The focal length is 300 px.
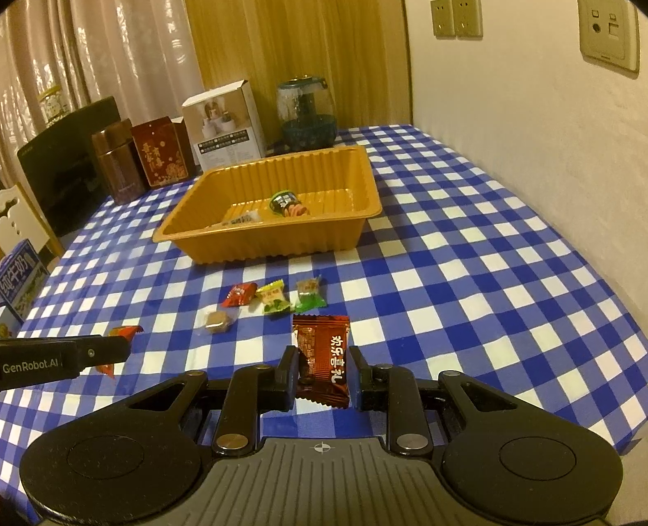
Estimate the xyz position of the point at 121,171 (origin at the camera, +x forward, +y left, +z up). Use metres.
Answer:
(0.576, 0.467, 0.219)

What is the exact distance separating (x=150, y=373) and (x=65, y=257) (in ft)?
1.44

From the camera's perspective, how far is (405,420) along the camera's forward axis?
63mm

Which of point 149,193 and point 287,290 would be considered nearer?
point 287,290

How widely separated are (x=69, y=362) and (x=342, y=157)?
0.44m

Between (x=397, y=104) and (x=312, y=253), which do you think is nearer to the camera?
(x=312, y=253)

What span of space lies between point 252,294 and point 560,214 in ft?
1.35

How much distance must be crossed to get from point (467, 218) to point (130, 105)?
5.489ft

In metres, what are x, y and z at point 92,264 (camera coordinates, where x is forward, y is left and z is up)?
(0.436, 0.415, 0.003)

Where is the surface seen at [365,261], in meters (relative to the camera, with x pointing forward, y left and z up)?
(0.344, -0.047, 0.002)

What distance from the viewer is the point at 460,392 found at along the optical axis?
0.238 ft

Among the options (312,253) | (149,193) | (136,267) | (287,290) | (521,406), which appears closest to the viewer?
(521,406)

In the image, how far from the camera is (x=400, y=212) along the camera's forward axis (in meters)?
0.41

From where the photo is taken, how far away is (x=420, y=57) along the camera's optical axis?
583 mm

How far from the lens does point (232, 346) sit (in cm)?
27.4

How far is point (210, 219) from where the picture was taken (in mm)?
450

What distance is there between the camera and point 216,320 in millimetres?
289

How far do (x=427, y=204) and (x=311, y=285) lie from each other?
226mm

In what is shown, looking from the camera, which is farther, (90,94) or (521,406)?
(90,94)

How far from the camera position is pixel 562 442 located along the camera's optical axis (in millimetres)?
43

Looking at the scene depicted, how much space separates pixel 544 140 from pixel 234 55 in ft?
2.12

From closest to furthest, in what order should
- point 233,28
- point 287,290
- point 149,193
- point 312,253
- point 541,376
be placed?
1. point 541,376
2. point 287,290
3. point 312,253
4. point 233,28
5. point 149,193

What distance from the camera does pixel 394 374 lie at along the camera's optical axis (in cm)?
8.6
